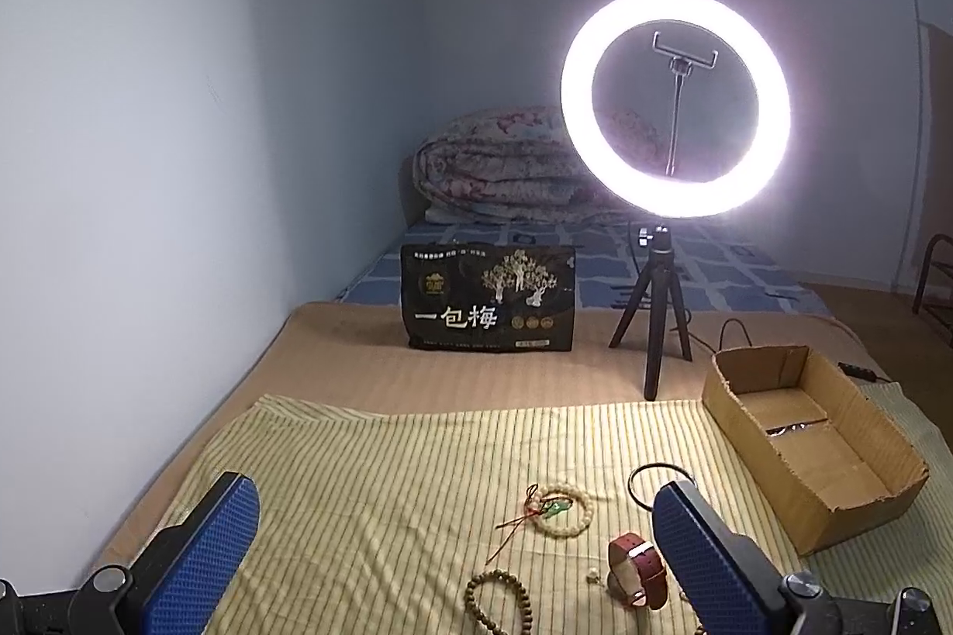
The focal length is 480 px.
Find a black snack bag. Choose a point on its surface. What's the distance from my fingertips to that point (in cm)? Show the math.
Where the fingertips would meet: pixel (449, 469), depth ≈ 13.1 cm
Black snack bag: pixel (488, 298), depth ≈ 64.1 cm
Forward = object depth - fingertip depth = 64.1 - 13.1 = 51.0 cm
Right of the fingertips ≈ 5.3 cm
Down from the fingertips ≈ -9.8 cm
Total distance = √(forward² + right² + down²) = √(51.0² + 5.3² + (-9.8)²) = 52.2 cm
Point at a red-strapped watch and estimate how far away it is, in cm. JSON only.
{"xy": [637, 570], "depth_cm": 28.4}
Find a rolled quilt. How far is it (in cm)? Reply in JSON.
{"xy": [495, 167], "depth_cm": 124.6}
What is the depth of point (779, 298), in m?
0.792
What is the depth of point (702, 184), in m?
0.457
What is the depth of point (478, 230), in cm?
126.8
